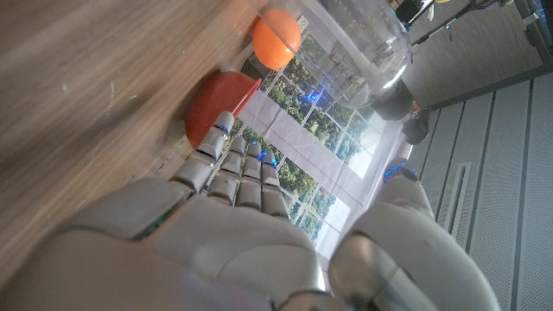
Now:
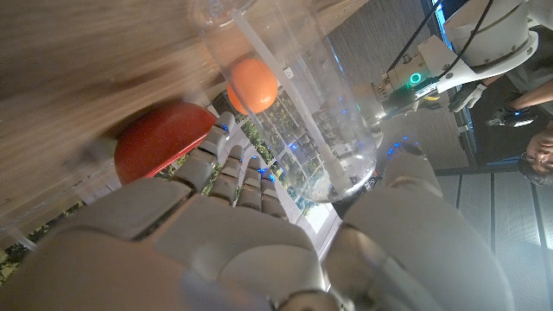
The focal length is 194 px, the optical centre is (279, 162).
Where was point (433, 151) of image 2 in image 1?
[488, 62]
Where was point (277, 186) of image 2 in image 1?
[314, 142]
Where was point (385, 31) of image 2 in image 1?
out of view
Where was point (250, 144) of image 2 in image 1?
[280, 109]
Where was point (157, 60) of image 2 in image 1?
[206, 28]
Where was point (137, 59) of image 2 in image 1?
[195, 30]
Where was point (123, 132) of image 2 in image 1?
[186, 110]
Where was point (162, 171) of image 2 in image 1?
hidden
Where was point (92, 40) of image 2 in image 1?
[175, 17]
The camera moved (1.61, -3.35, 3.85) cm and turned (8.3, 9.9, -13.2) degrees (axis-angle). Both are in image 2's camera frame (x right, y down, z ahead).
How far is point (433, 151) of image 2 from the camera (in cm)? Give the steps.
Same point in image 1: (488, 62)
Lens distortion: small, but non-square pixels can throw off triangulation
Depth ≈ 181.5 cm
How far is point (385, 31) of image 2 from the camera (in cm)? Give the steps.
Same point in image 1: out of view, so can't triangulate
Depth ≈ 143.0 cm
